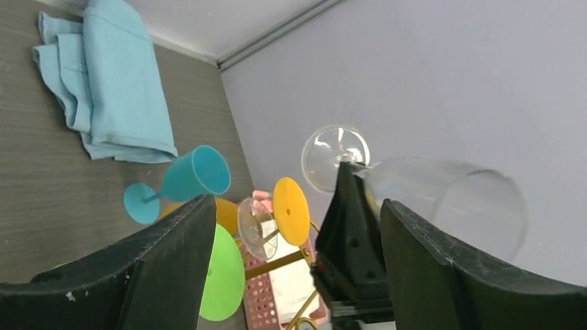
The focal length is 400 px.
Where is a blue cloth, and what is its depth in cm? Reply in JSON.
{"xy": [97, 65], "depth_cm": 64.8}
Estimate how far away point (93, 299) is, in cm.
6.2
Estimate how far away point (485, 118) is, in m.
0.839
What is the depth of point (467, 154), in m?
0.851
